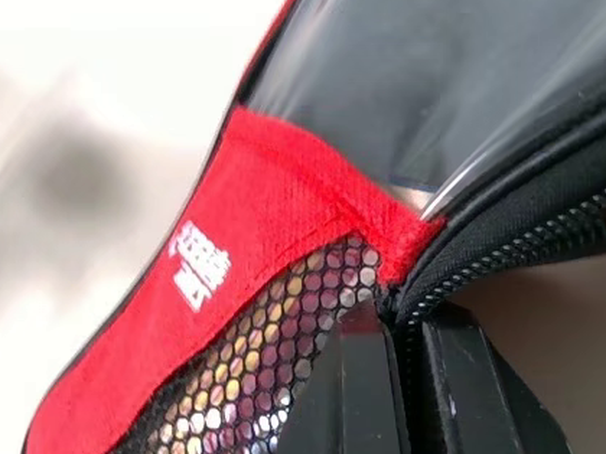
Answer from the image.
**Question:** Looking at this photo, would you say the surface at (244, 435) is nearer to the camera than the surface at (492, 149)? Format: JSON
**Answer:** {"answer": false}

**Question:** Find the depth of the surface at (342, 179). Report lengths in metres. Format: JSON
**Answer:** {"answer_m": 0.115}

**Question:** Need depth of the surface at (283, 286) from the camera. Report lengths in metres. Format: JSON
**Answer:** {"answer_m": 0.114}

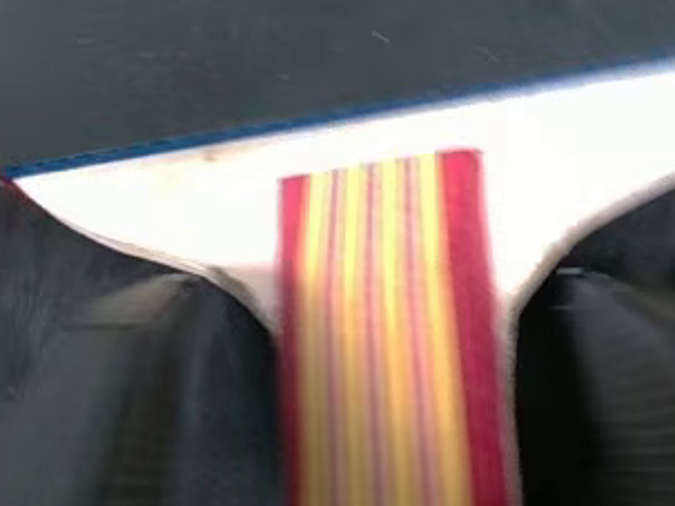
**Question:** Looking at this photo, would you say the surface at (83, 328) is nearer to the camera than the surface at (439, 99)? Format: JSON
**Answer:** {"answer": true}

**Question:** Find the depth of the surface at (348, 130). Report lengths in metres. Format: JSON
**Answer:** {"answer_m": 0.111}

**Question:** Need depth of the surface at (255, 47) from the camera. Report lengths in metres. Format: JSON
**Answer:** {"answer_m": 0.120}

